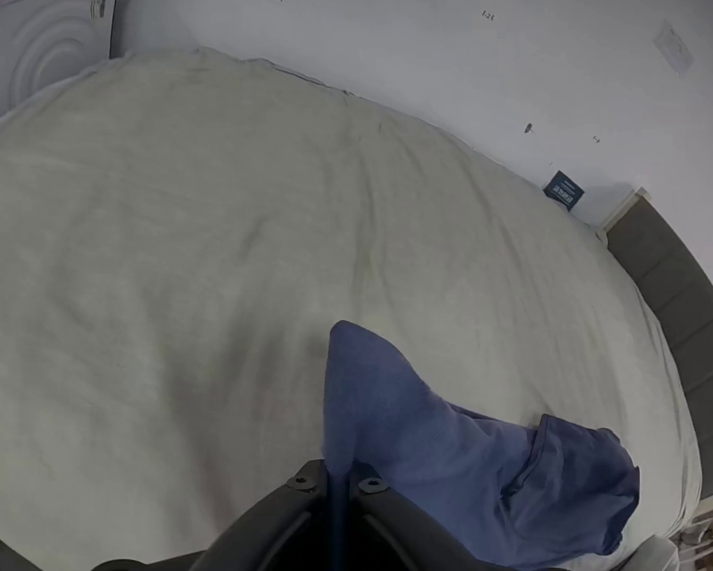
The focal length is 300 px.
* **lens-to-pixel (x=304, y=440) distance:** 18.8 centimetres.
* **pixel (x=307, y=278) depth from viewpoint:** 27.8 centimetres.
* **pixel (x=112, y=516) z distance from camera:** 10.5 centimetres.
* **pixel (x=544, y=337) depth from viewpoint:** 38.0 centimetres.
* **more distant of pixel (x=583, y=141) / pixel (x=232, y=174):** Pixel (x=583, y=141).
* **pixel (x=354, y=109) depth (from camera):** 69.9 centimetres.
